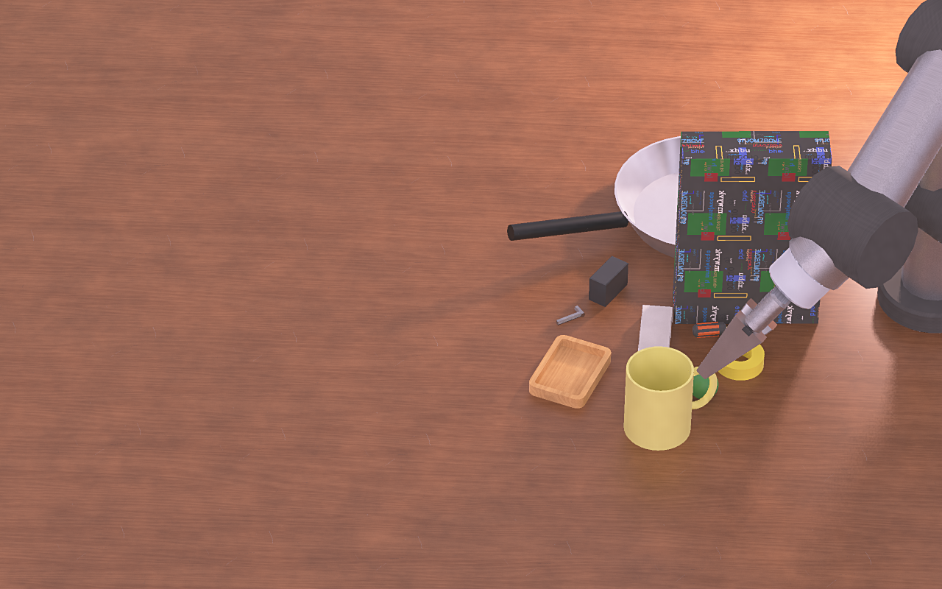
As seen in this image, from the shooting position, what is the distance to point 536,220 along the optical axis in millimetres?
5343

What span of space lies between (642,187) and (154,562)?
0.955 metres

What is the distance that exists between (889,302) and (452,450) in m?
0.631

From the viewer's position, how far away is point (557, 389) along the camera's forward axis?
5.087 m

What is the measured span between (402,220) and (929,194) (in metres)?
0.746

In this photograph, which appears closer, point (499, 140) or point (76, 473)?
point (76, 473)

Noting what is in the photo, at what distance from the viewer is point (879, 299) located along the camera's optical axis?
5211 mm

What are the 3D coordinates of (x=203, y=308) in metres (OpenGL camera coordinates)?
(-0.356, -0.018, -5.207)

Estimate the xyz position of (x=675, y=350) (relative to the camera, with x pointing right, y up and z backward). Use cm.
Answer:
(26.1, -7.2, -499.6)

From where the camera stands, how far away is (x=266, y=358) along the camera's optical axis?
5.132m

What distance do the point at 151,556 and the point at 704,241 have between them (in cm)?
83.7

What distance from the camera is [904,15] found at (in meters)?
5.689

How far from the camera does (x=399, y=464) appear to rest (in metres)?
4.984

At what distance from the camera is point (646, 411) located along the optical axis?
496.6 cm

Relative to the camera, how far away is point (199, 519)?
4910mm

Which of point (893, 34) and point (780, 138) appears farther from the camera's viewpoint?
point (893, 34)

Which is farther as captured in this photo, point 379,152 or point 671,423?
point 379,152
